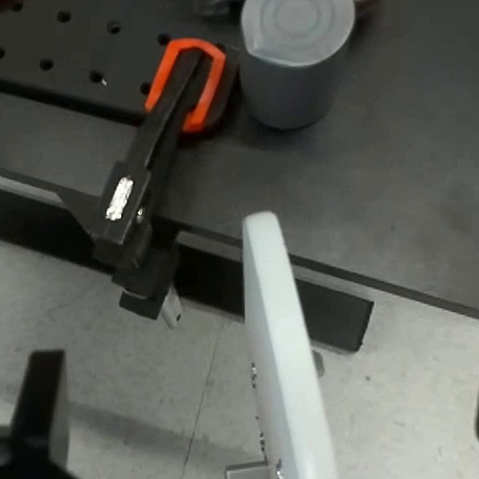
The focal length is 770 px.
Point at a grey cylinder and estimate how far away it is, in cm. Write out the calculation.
Location: (300, 2)
Edge pixels: (244, 35), (343, 58)
Apparent size = √((343 − 244)² + (58 − 35)²) = 102 px
Physical size ≈ 4.0 cm
Distance = focal length × physical size / apparent size = 770 × 4.0 / 102 = 30.2 cm
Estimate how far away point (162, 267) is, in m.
0.387
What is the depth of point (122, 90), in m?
0.362
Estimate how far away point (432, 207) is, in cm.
34.4
